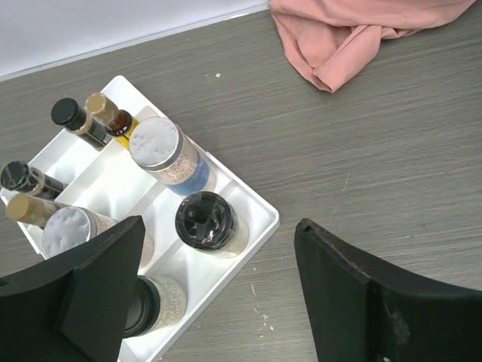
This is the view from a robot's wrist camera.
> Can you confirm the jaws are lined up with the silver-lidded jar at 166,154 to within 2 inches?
no
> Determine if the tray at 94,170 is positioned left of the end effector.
yes
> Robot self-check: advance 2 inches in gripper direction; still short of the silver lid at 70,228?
yes
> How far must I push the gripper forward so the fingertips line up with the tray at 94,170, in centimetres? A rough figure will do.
Close to 26 centimetres.
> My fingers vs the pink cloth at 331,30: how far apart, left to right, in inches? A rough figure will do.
Something like 6 inches right.
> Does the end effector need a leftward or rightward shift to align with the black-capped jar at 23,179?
For the black-capped jar at 23,179, it's left.
